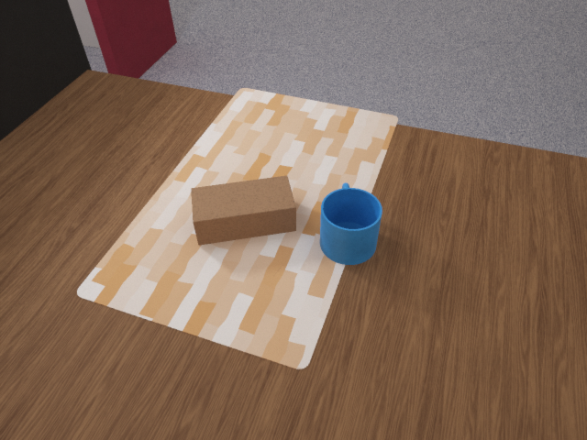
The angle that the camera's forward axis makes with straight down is 44°.
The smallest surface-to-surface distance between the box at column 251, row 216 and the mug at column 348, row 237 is 4.1 cm.
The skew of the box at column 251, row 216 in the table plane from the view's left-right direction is 11°.
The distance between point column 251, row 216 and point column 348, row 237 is 15.7 cm.
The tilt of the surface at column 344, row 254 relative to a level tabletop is 90°.
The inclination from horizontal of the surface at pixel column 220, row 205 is 0°.
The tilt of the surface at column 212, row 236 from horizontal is 90°.
